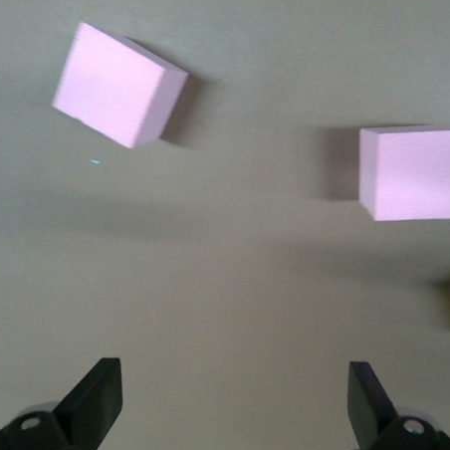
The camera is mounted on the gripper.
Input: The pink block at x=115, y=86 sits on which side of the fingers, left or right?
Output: To reach the pink block at x=115, y=86, the hand has to go left.
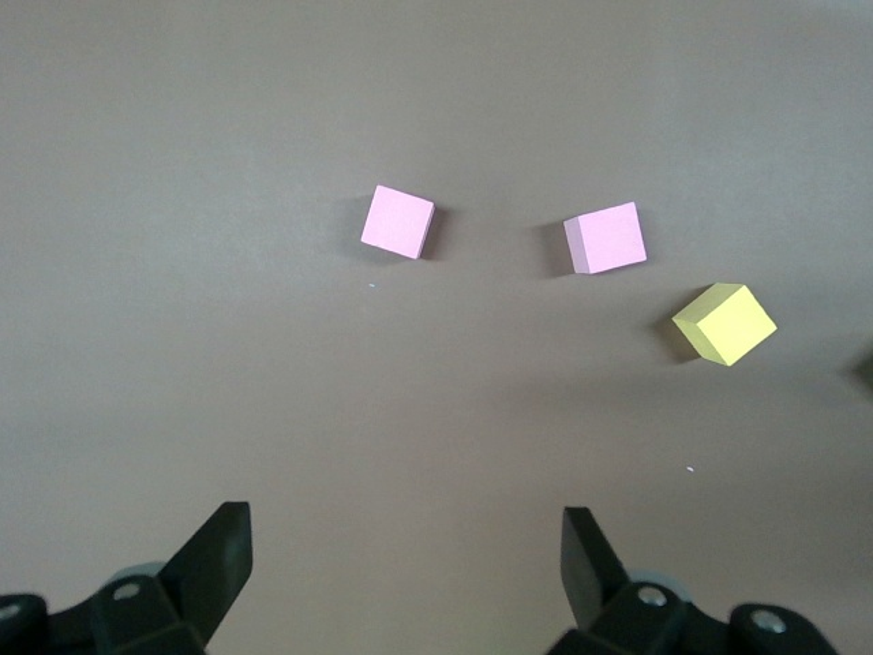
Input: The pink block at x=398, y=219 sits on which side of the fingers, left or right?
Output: To reach the pink block at x=398, y=219, the hand has to go left.
